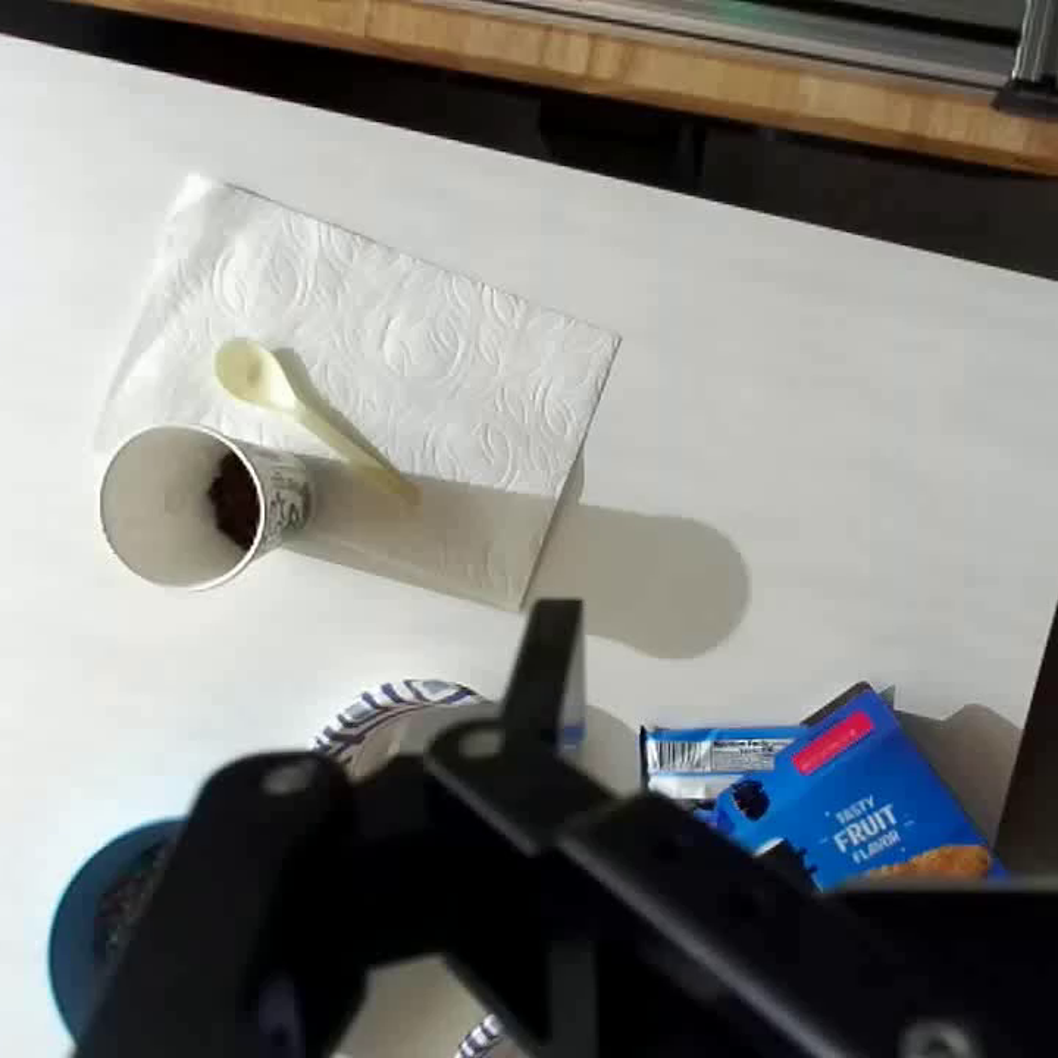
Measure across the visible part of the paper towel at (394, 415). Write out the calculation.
Actual size ≈ 28.3 cm
Endpoints: (138, 317), (566, 482)
Size in pixels = √((566 − 138)² + (482 − 317)²) = 459 px
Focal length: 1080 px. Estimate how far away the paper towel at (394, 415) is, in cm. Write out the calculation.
Depth = focal length × actual size ÷ size in pixels = 1080 × 28.3 ÷ 459 = 66.6 cm
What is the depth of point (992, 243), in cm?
145.6
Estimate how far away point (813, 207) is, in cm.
145.5
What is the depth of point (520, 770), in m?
0.11
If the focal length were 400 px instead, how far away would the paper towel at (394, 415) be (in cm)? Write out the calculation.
Depth = focal length × actual size ÷ size in pixels = 400 × 28.3 ÷ 459 = 24.7 cm
